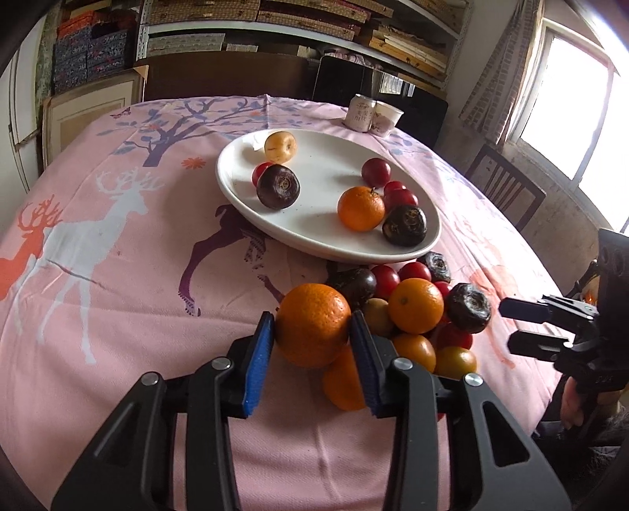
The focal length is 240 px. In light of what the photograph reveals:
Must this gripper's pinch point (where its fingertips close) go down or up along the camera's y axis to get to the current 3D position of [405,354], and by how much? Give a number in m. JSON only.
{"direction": "down", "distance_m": 0.022}

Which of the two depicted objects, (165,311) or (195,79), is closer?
(165,311)

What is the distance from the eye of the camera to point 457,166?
1.36 meters

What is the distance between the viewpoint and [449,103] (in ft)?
4.15

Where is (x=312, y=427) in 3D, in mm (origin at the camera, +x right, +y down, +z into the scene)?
(1, 96, 114)

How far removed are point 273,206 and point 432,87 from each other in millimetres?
1720

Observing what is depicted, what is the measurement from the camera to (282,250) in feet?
0.67

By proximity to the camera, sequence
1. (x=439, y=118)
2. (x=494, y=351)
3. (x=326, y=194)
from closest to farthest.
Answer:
(x=494, y=351), (x=326, y=194), (x=439, y=118)

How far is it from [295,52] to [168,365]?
1416 millimetres

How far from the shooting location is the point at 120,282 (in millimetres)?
141

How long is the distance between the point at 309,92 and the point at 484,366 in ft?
4.39

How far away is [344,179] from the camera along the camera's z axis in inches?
12.04

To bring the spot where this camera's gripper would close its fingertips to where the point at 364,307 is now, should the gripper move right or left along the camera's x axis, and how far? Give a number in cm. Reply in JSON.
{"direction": "right", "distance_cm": 3.6}

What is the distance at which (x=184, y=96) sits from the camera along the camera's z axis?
0.86m

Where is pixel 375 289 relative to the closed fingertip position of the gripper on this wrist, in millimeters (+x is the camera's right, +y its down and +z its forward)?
(46, -13, 36)

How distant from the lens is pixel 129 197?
198mm

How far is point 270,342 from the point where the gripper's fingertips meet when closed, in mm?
29

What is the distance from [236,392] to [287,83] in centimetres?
132.6

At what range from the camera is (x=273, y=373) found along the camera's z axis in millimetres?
133

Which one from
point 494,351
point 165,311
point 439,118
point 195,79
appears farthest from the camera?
point 439,118

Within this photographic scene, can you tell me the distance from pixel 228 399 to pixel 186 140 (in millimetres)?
375

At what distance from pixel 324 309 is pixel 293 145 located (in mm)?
237

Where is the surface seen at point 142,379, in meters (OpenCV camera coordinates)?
(-0.060, 0.043, 0.062)

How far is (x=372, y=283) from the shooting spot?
162 mm

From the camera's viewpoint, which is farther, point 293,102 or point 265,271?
point 293,102

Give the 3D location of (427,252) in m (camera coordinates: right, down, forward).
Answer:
(0.104, -0.006, 0.201)

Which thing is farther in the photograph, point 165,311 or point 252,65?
point 252,65
